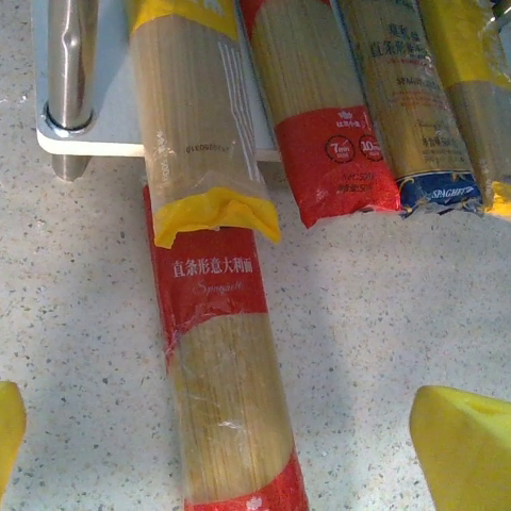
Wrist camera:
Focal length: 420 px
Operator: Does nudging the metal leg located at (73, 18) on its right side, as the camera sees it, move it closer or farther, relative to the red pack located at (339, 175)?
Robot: farther
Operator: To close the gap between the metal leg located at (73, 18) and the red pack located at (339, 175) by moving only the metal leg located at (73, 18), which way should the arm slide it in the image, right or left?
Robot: right
